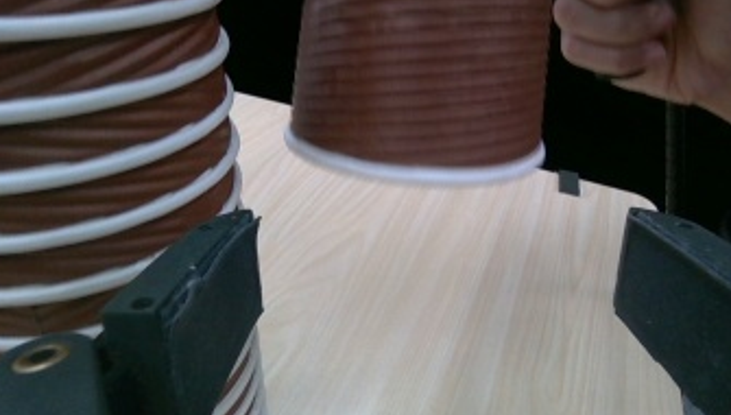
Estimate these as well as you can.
Taking depth into account, what's the distance between the surface at [487, 409] and the surface at [502, 346]? [cm] Reply in plain English.
About 4.9 cm.
Taking depth into account, what's the distance between the surface at [592, 1] and the surface at [315, 295]? [cm] Reply in plain English.
About 23.9 cm.
Taking depth into account, what's the distance between the surface at [177, 258] and the surface at [699, 363]? [cm] Reply in plain English.
About 8.6 cm.
